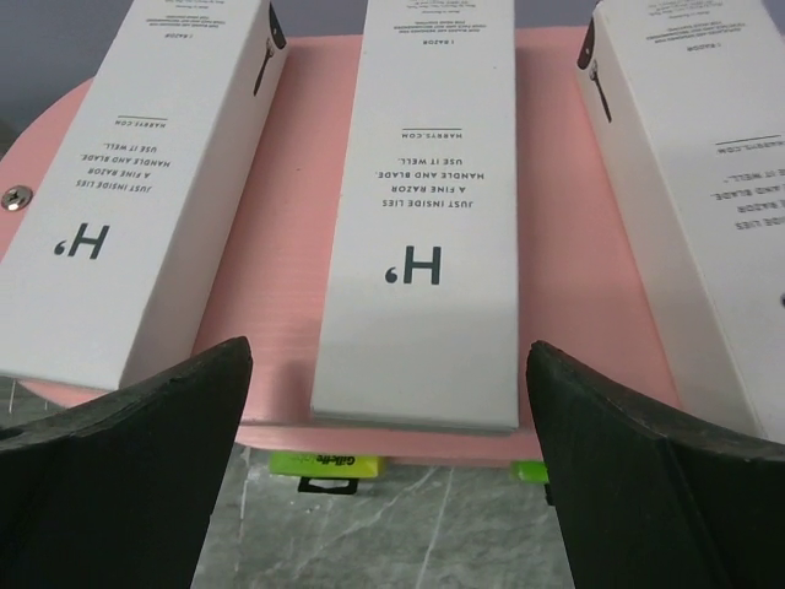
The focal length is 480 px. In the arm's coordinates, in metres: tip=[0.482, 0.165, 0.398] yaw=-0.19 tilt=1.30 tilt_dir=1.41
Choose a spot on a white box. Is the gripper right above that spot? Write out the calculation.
White box: at (113, 257)
Where the gripper would land: (384, 351)
Offset right in the picture: about -0.085 m
Offset up in the picture: about 0.027 m
Picture right, in the arm's axes = (cos(yaw), sin(yaw)) = (cos(-0.19), sin(-0.19)) = (0.982, -0.189)
Picture up, in the arm's axes = (-sin(yaw), cos(yaw)) = (0.189, 0.982)
Move = offset right * picture right + offset up * picture up = -0.085 * (0.982, -0.189) + 0.027 * (0.189, 0.982) = (-0.078, 0.043) m
Goal = tip + move = (0.482, 0.165) + (-0.078, 0.043) = (0.404, 0.208) m
Distance to move = sqrt((-0.078)^2 + 0.043^2) = 0.089 m
Lined up (within 0.02 m)? 0.089 >= 0.02, so no
